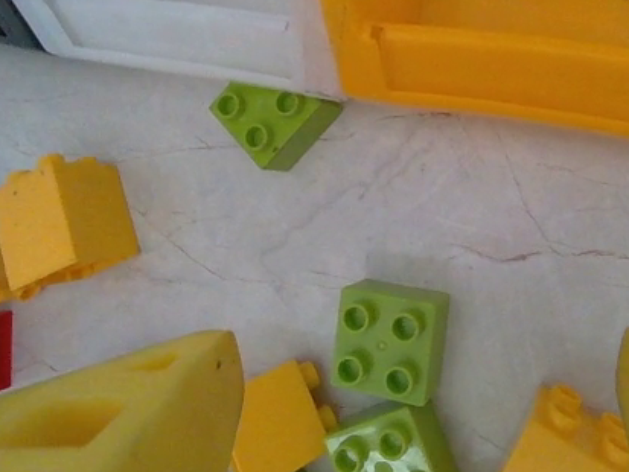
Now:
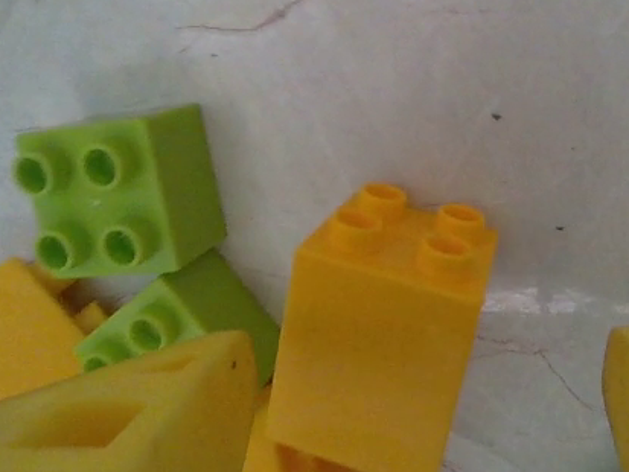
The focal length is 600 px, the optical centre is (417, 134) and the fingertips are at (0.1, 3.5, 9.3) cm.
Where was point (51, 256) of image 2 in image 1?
[342, 371]
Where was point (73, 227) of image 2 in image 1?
[366, 358]
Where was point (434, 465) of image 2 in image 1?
out of view
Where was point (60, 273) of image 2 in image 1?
[344, 384]
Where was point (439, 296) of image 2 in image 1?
out of view
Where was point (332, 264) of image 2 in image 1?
[550, 436]
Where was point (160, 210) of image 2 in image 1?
[426, 363]
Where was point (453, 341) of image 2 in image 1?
out of view
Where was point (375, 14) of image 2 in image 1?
[586, 276]
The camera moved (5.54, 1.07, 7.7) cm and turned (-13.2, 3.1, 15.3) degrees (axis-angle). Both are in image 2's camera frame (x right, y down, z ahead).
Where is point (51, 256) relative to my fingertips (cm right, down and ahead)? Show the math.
Same point in image 1: (342, 371)
Lens distortion: small
Corrected for the turn = (342, 371) rotated by (13.2, -3.1, -15.3) degrees = (359, 239)
Parallax in x = 359 − 51 = 308 px
Pixels from centre = 359 − 417 = -58 px
Depth = (focal length × move right − pixels from centre × move ahead) / parallax = (600 × 5.54 − (-58) × 7.7) / 308 = (3324 − (-446.6)) / 308 = 3770.6 / 308 = 12.2 cm
Right of the camera = (x − centre x) × depth / focal length = (51 − 417) × 12.2 / 600 = -7.4 cm
Down from the camera = (y − centre y) × depth / focal length = (256 − 134) × 12.2 / 600 = 2.5 cm
From the fingertips = (right, down, depth) − fingertips = (-7.4, 2.5, 12.2) − (0.1, 3.5, 9.3) = (-7.5, -1.0, 2.9) cm
If I closed now, would that point be between the fingertips? no
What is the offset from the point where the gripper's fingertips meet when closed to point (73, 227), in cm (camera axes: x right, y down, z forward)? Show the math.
Same point in image 1: (366, 358)
Lens distortion: small
Corrected for the turn = (366, 358) rotated by (13.2, -3.1, -15.3) degrees = (377, 222)
Parallax in x = 377 − 73 = 304 px
Pixels from centre = 377 − 417 = -40 px
Depth = (focal length × move right − pixels from centre × move ahead) / parallax = (600 × 5.54 − (-40) × 7.7) / 304 = (3324 − (-308)) / 304 = 3632 / 304 = 11.9 cm
Right of the camera = (x − centre x) × depth / focal length = (73 − 417) × 11.9 / 600 = -6.8 cm
Down from the camera = (y − centre y) × depth / focal length = (227 − 134) × 11.9 / 600 = 1.8 cm
From the fingertips = (right, down, depth) − fingertips = (-6.8, 1.8, 11.9) − (0.1, 3.5, 9.3) = (-6.9, -1.7, 2.6) cm
If I closed now, would that point be between the fingertips? no
